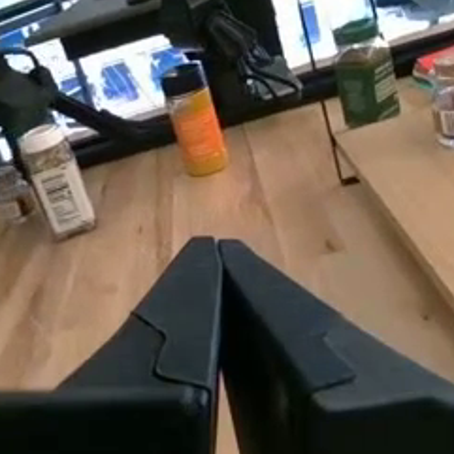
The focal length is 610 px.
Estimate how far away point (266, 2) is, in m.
1.06
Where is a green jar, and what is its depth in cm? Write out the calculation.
Pixel: (364, 72)
Opposite edges: (335, 78), (392, 66)
Apparent span = sqrt((392 - 335)**2 + (78 - 66)**2) = 58 px
True span ~ 5.4 cm
Distance from the camera = focal length * true span / apparent span = 610 * 5.4 / 58 = 56.8 cm
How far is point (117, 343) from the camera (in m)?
0.07
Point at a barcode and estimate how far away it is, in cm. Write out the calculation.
Pixel: (59, 194)
Opposite edges: (52, 178), (70, 224)
Apparent span = sqrt((70 - 52)**2 + (224 - 178)**2) = 49 px
True span ~ 4.9 cm
Distance from the camera = focal length * true span / apparent span = 610 * 4.9 / 49 = 61.0 cm
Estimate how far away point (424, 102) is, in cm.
63.3
